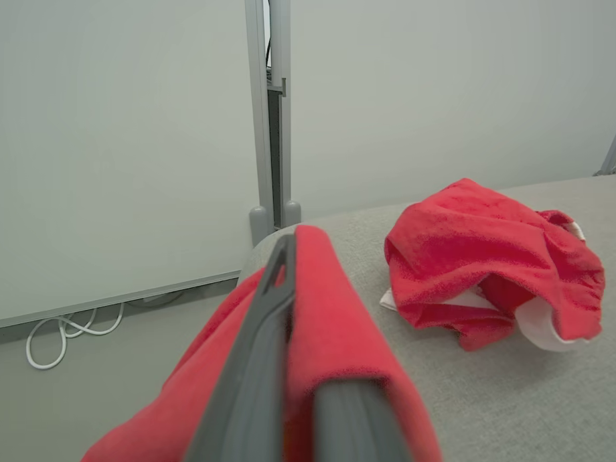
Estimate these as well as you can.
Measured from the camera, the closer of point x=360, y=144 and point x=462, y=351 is point x=462, y=351.
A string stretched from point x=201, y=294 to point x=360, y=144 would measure 54.1 centimeters.
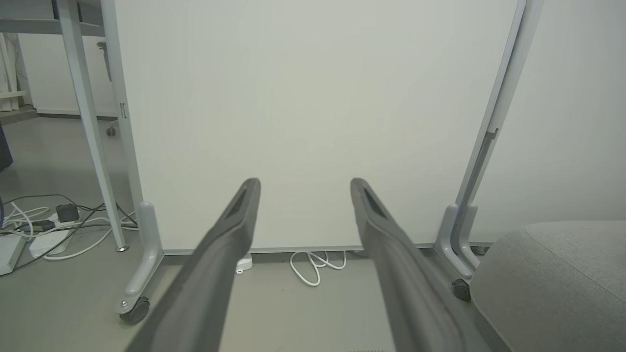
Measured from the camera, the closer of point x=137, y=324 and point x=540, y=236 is point x=540, y=236.
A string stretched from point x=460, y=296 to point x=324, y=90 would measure 75.3 centimeters.
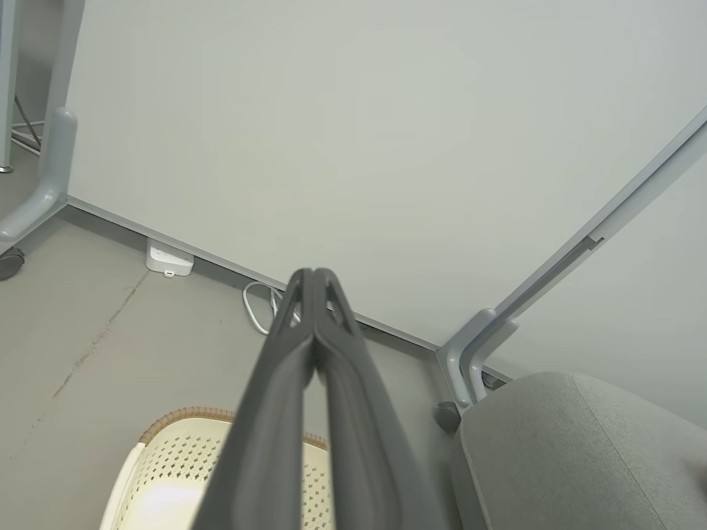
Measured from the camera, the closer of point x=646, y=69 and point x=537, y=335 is point x=646, y=69.
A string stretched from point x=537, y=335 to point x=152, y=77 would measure 102.5 centimeters.
